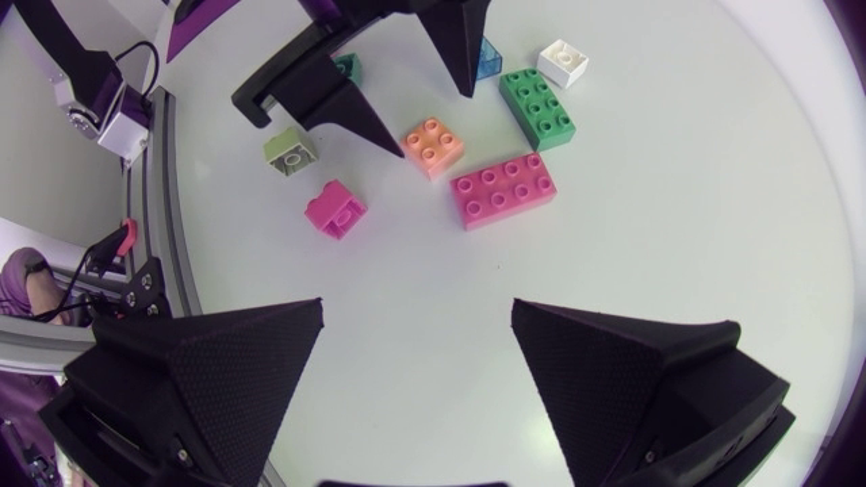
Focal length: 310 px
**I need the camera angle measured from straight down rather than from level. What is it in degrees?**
13°

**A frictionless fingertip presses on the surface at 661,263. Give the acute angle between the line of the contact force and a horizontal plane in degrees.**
90°

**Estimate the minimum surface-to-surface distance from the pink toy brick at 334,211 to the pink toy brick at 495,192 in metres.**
0.060 meters

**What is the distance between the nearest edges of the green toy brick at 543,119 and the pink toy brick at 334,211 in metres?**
0.122 meters

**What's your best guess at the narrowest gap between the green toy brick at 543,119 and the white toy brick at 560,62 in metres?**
0.015 meters

